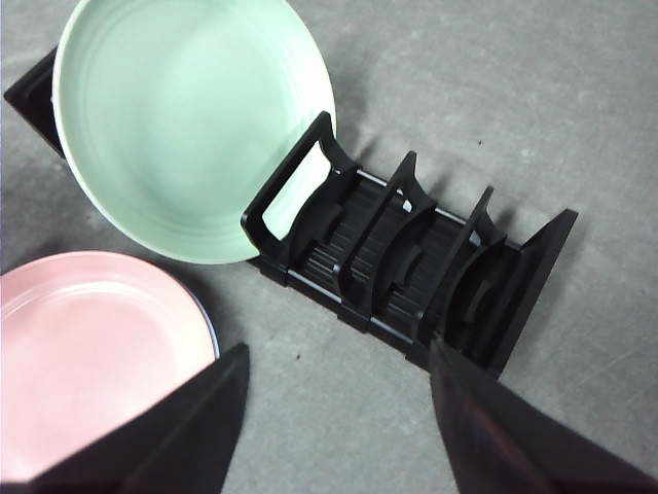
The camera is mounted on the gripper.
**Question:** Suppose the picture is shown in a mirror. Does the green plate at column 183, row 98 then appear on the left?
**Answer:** No.

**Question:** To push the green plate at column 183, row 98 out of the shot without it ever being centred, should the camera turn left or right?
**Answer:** Right.

